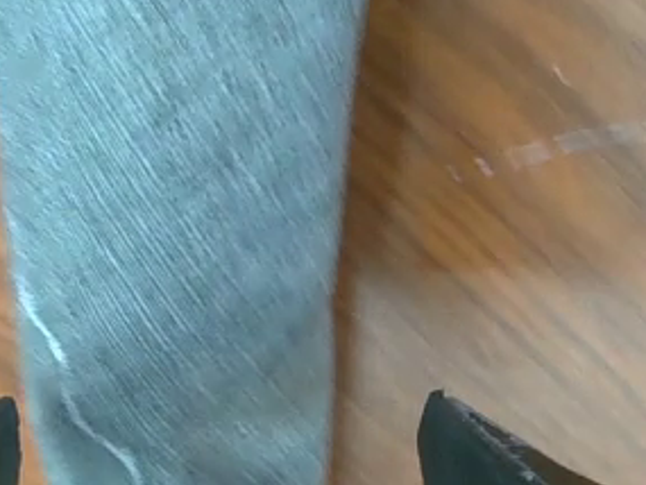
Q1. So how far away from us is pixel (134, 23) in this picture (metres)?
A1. 0.123 metres.

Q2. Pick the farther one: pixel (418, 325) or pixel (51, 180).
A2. Pixel (418, 325).

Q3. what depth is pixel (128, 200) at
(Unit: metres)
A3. 0.131 metres.

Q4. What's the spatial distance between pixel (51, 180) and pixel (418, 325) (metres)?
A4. 0.082 metres.

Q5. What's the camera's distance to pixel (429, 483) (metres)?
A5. 0.146 metres.

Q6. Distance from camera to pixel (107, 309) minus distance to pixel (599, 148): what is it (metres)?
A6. -0.026 metres.

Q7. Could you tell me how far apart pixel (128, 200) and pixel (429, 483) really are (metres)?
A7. 0.067 metres.

